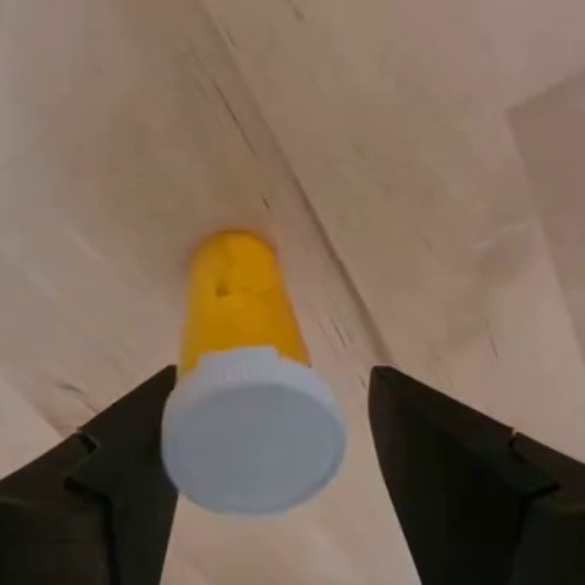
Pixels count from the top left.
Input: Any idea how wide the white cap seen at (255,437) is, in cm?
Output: around 2.5 centimeters
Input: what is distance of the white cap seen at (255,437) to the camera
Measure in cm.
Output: around 7.1 centimeters
